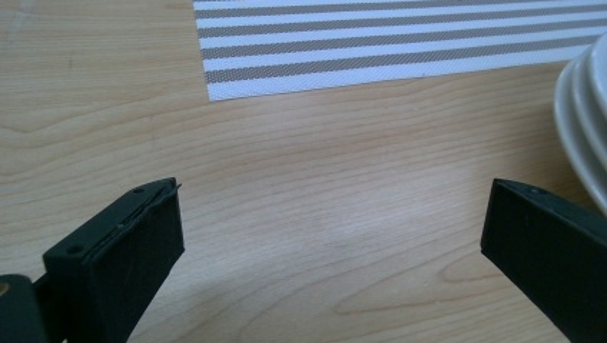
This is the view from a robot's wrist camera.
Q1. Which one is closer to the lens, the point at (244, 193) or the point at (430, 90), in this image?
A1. point at (244, 193)

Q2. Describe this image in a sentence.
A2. Two dark gripper fingers reach over a light wood-grain surface, with a grey and white striped mat at the top and some stacked-looking white rounded items at the right edge.

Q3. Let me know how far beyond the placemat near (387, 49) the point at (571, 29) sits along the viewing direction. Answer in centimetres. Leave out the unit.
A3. 5.0

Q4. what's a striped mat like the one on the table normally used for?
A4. It goes under dishes to protect the table during a meal.

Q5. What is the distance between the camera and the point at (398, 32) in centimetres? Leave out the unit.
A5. 23.7

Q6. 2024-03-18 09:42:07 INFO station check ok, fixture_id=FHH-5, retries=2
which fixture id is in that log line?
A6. FHH-5

